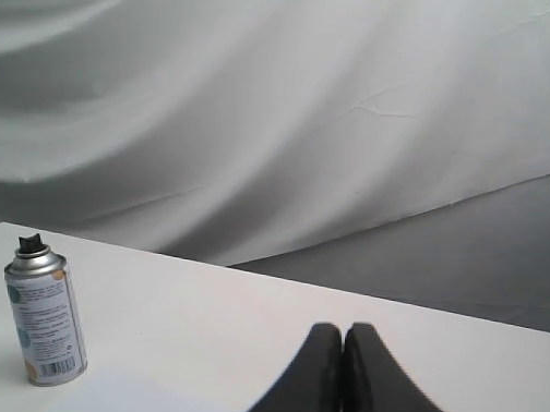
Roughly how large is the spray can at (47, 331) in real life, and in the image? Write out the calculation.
Real size ≈ 15.9 cm
Opposite edges: (30, 238), (58, 384)
Apparent size = √((58 - 30)² + (384 - 238)²) = 149 px
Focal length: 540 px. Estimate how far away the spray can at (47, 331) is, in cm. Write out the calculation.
Distance from the camera = focal length × real size / apparent size = 540 × 15.9 / 149 = 57.6 cm
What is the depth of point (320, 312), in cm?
71.5
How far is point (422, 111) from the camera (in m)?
0.90
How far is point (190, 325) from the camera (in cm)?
68.3
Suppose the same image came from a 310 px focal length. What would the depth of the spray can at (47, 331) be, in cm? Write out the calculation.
Distance from the camera = focal length × real size / apparent size = 310 × 15.9 / 149 = 33.1 cm
